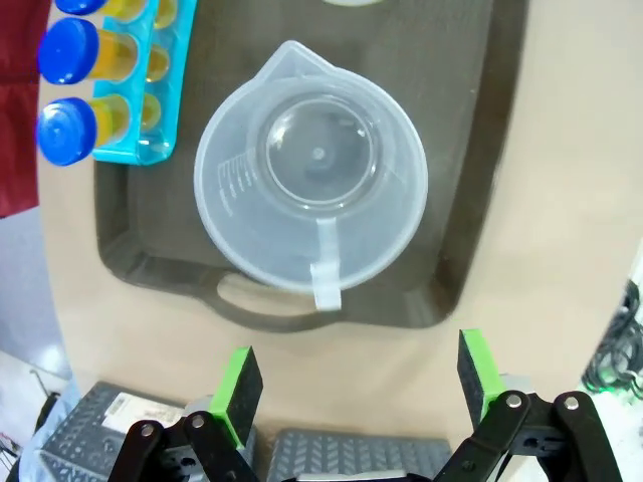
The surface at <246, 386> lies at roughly 12.2cm from the camera.
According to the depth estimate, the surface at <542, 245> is 27.7cm from the camera.
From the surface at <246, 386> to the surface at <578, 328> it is 35.0cm.
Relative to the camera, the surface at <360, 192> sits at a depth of 25.6cm.
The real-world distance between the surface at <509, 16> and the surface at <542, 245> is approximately 18.9cm.
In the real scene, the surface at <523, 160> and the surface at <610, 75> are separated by 12.3cm, point to point.
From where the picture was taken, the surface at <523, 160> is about 25.0cm away.
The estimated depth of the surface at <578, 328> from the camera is 31.1cm.
